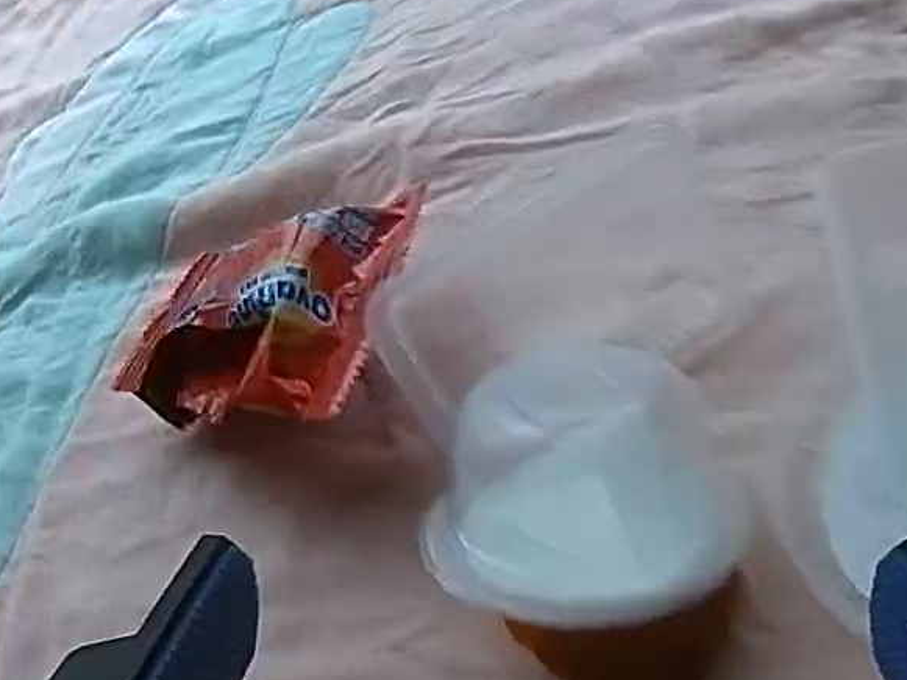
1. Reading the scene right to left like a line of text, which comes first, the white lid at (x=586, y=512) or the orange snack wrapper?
The white lid
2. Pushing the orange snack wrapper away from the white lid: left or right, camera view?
Left
